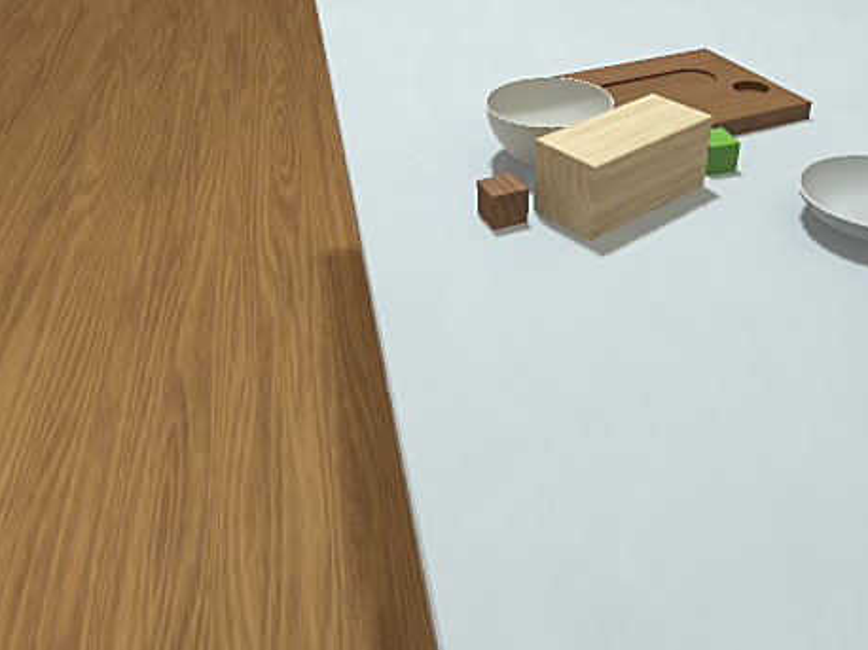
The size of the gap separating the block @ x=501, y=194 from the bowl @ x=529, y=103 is 1.4 inches.
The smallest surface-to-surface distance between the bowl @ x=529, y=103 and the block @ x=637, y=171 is 0.2 inches.
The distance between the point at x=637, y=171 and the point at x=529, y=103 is 6.5 inches.
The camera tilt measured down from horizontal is 37°.
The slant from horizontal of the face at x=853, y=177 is 44°.
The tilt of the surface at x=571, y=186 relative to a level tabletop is 90°.
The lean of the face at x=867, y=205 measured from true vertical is 89°.
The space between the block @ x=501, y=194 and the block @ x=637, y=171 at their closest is 0.4 inches.
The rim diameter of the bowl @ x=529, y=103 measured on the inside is 4.0 inches.
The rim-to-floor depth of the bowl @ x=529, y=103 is 1.8 inches.
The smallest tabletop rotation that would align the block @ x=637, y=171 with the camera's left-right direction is 37°.
